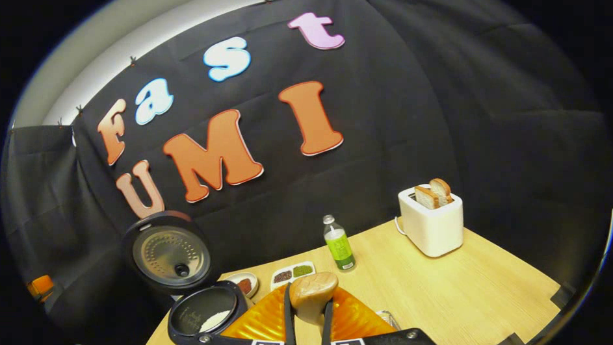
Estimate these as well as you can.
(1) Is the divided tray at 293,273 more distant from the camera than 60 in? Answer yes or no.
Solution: No
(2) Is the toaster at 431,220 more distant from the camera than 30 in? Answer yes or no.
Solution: No
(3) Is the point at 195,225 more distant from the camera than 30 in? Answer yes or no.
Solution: No
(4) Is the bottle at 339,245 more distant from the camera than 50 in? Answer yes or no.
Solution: No
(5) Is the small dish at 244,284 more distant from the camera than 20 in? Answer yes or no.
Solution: Yes
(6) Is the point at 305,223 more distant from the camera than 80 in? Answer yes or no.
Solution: No
